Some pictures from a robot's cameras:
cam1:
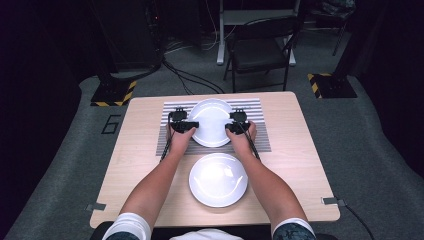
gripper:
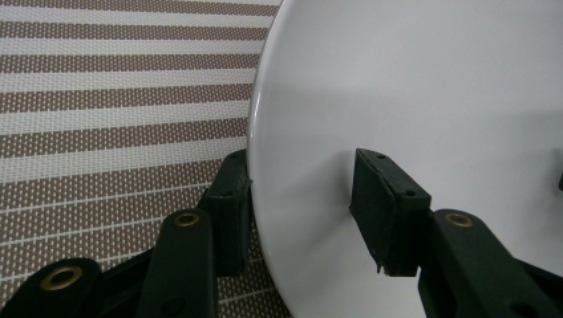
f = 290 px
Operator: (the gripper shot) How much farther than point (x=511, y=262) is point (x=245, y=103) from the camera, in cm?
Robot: approximately 10.4 cm
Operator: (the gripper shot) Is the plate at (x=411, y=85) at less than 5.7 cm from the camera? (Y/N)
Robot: N
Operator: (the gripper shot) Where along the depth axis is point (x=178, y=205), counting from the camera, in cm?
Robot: approximately 12.7 cm
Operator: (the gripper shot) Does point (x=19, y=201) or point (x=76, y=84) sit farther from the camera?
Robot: point (x=76, y=84)
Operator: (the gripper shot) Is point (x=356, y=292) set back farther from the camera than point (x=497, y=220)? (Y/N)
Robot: N
